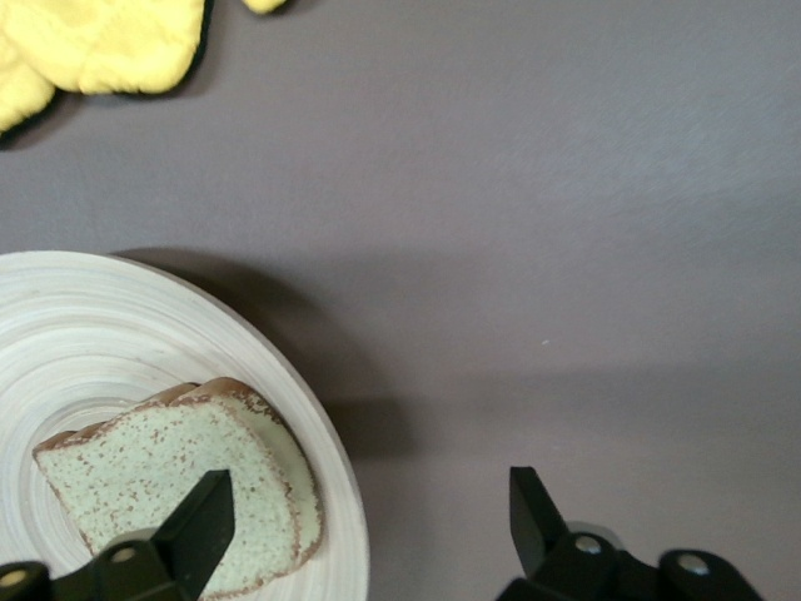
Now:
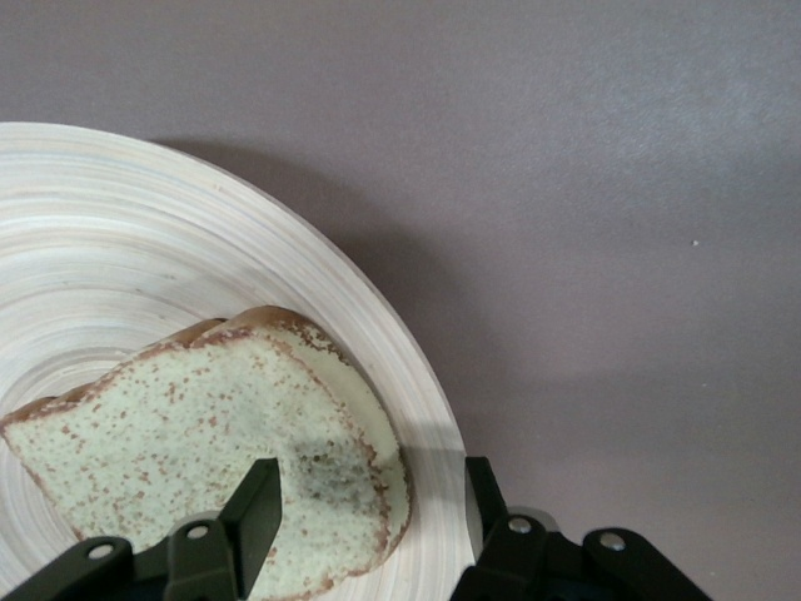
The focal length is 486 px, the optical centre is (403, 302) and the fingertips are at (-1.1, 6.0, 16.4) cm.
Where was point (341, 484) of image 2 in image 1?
[268, 509]
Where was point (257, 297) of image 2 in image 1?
[219, 370]
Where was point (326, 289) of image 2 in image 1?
[263, 370]
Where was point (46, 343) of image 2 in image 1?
[71, 392]
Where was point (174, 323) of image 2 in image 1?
[162, 383]
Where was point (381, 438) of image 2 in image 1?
[297, 478]
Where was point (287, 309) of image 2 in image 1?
[239, 381]
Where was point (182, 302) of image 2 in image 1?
[168, 369]
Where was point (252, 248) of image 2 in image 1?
[215, 338]
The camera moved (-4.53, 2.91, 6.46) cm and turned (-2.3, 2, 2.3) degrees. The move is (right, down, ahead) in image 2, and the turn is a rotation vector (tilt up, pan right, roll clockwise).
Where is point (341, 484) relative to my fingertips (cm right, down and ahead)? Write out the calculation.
In image 1: (268, 509)
Lens distortion: small
With the camera's turn undone = (268, 509) rotated by (2.3, -2, -2.3) degrees = (260, 494)
Disparity in x = 260 - 341 = -81 px
Pixels from centre = 260 - 403 = -143 px
Depth = (focal length * move right - pixels from centre * move ahead) / disparity = (486 * (-4.53) - (-143) * 6.46) / (-81) = (-2201.58 - (-923.78)) / (-81) = -1277.8 / (-81) = 15.8 cm
Right of the camera = (x - centre x) * depth / focal length = (341 - 403) * 15.8 / 486 = -2.0 cm
Down from the camera = (y - centre y) * depth / focal length = (484 - 302) * 15.8 / 486 = 5.9 cm
Offset = (right, down, depth) - fingertips = (-2.0, 5.9, 15.8) - (-1.1, 6.0, 16.4) = (-0.9, -0.1, -0.6) cm
If I closed now, would that point be between the fingertips? yes
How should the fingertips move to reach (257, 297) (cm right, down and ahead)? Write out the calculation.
In image 1: (219, 370)
Lens distortion: small
With the camera's turn undone = (219, 370) rotated by (2.3, -2, -2.3) degrees = (203, 359)
Disparity in y = 359 - 297 = 62 px
Pixels from centre = 359 - 302 = 57 px
Depth = (focal length * move down - pixels from centre * move ahead) / disparity = (486 * 2.91 - 57 * 6.46) / 62 = (1414.26 - 368.22) / 62 = 1046.04 / 62 = 16.9 cm
Right of the camera = (x - centre x) * depth / focal length = (257 - 403) * 16.9 / 486 = -5.1 cm
Down from the camera = (y - centre y) * depth / focal length = (297 - 302) * 16.9 / 486 = -0.2 cm
Offset = (right, down, depth) - fingertips = (-5.1, -0.2, 16.9) - (-1.1, 6.0, 16.4) = (-4.0, -6.2, 0.5) cm
If I closed now, would that point be between the fingertips? no
